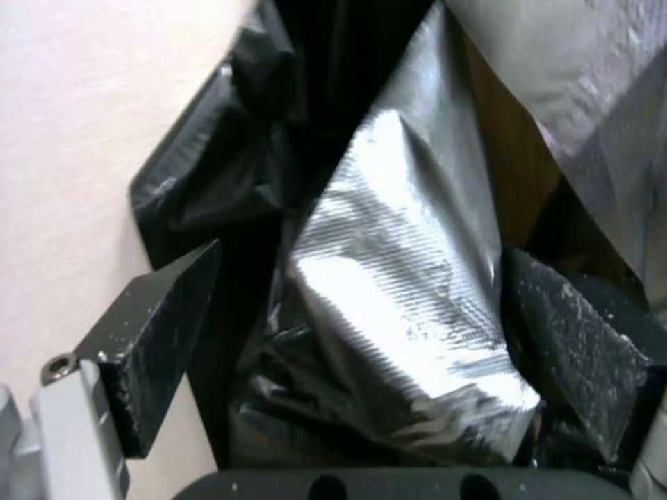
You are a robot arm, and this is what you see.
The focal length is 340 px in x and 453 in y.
Find the distance between the spot at pixel x=89, y=317 and the camera. Use m. Round it. Just the number.
0.19

At what distance from the camera does the spot at pixel x=142, y=193 appear? Use m. Round it. Just the number.
0.17

Could you estimate how far the spot at pixel x=146, y=50 is from the camera? Use m. Round it. Just the number.
0.20

From where this photo was taken, how far away is the spot at pixel x=171, y=195? Use m. Round it. Just the number.
0.17

What's the depth to the spot at pixel x=105, y=186? Use m. Round it. Just the number.
0.20

Depth of the spot at pixel x=141, y=208 from the viewer? Use m. Round it. Just the number.
0.17

Tell me the distance from the camera to the spot at pixel x=26, y=155. Use m. Round it. Just the number.
0.19

